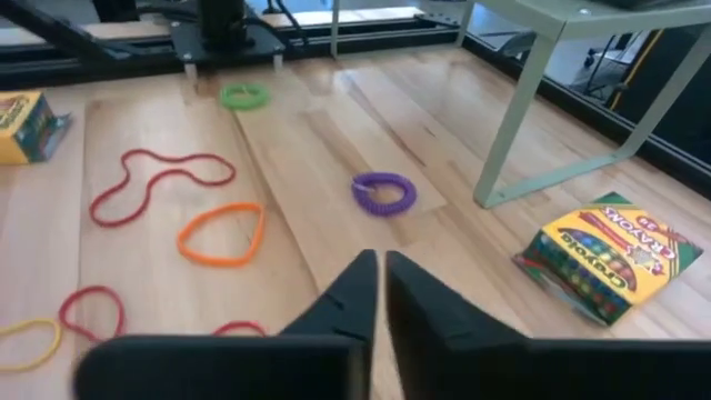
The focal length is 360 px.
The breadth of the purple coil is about 0.054 metres.
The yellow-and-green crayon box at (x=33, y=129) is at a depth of 0.304 metres.
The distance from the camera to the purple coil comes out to 0.315 metres.
